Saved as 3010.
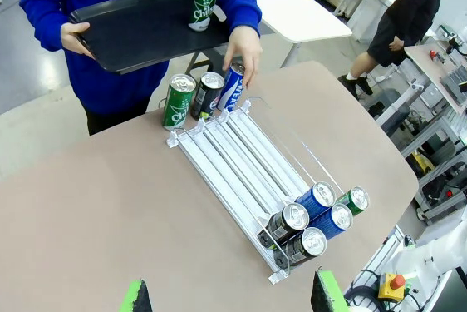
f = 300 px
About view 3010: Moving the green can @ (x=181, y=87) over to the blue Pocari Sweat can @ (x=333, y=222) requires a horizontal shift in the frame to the right.
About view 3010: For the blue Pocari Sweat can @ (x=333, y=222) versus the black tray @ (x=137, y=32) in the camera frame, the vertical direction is down.
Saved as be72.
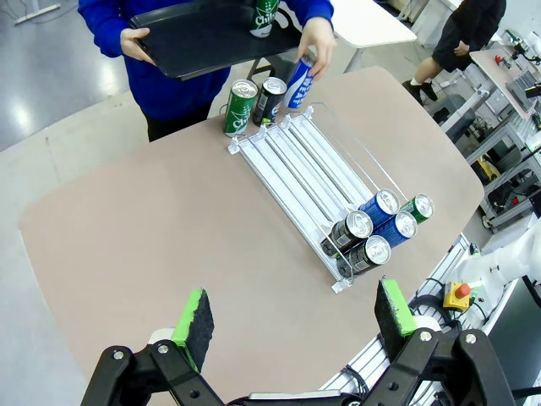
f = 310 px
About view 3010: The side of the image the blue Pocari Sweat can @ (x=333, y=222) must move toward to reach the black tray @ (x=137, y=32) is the left.
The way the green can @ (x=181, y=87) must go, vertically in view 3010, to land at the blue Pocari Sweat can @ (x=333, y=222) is down.
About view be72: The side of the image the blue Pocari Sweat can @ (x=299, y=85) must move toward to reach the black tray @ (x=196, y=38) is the left.
